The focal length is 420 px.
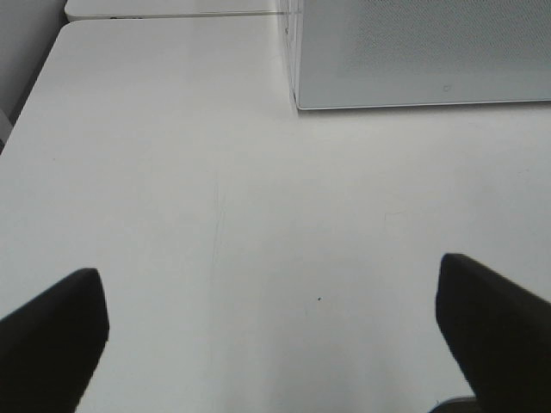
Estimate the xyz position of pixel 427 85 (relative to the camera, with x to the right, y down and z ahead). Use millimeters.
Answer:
(178, -119, 496)

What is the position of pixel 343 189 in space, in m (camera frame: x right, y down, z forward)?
(0.073, 0.002, 0.451)

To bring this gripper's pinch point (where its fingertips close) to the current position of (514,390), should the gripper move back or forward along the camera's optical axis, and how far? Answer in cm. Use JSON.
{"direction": "back", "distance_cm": 3.2}

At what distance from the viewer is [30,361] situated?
8.6 cm

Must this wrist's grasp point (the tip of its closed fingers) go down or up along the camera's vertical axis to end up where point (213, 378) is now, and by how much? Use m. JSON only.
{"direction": "down", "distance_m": 0.116}

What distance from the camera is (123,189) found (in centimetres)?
45.2

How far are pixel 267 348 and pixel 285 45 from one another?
43.5 cm

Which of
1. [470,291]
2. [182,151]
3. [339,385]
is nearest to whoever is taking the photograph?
[470,291]

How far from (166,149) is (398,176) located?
262 mm

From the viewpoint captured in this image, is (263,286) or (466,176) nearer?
(263,286)

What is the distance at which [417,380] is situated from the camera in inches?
13.02

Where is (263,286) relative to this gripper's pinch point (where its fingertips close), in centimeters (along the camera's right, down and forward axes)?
(-1.0, 5.7, 25.9)

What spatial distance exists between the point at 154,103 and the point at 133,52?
0.398 ft

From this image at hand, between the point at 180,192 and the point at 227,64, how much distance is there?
0.230 meters

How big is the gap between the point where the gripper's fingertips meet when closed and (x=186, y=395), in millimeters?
248

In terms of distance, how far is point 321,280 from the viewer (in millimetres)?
384

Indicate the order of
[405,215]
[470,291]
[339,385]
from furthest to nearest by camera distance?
[405,215], [339,385], [470,291]

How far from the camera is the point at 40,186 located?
0.456 meters

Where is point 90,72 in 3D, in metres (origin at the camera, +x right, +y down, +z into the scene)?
(-0.248, -0.156, 0.581)

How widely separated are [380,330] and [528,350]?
28.7cm

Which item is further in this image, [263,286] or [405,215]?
[405,215]

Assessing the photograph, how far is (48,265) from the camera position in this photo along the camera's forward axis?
0.395m

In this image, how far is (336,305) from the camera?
369 millimetres

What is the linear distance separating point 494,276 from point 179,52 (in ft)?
1.913

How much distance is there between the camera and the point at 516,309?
0.088m

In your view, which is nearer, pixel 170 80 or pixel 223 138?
pixel 223 138

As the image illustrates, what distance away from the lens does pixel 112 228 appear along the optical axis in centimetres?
42.1
